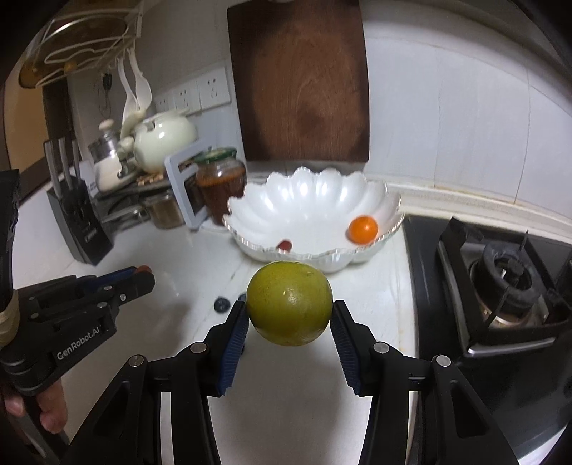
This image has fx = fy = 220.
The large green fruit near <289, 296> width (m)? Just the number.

0.04

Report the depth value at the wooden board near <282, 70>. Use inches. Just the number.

13

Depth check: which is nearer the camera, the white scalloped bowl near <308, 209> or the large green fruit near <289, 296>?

large green fruit

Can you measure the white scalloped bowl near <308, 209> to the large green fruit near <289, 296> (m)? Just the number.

0.35

